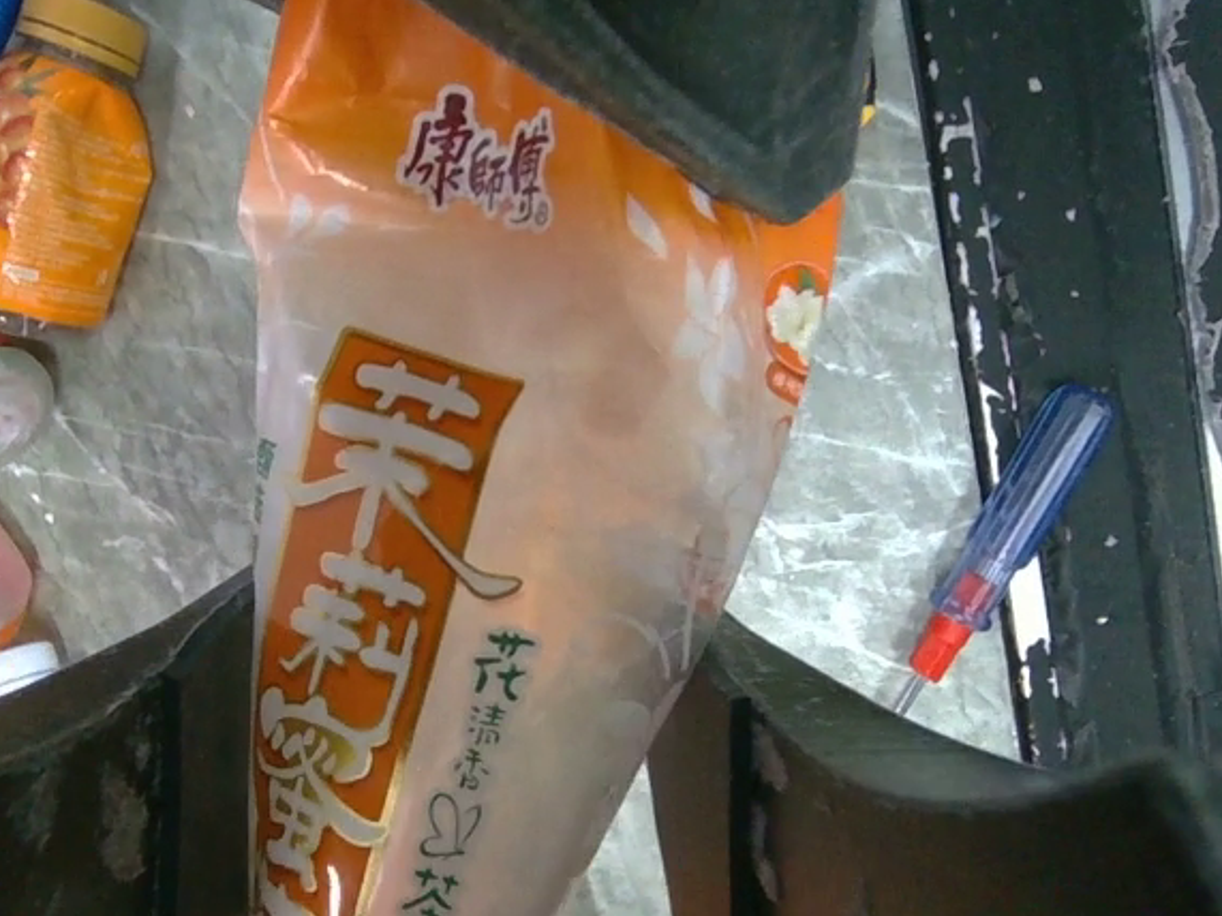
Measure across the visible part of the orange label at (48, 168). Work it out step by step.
Physical size ≈ 8.6 cm
Endpoints: (3, 309), (80, 68)
Size in pixels = √((80 - 3)² + (309 - 68)²) = 253 px
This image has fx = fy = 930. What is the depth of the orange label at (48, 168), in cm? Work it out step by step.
Depth = focal length · physical size / size in pixels = 930 · 8.6 / 253 = 31.6 cm
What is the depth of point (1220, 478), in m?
0.283
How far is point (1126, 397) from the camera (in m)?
0.287
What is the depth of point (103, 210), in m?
0.332
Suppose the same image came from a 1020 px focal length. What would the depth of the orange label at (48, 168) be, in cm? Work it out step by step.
Depth = focal length · physical size / size in pixels = 1020 · 8.6 / 253 = 34.7 cm
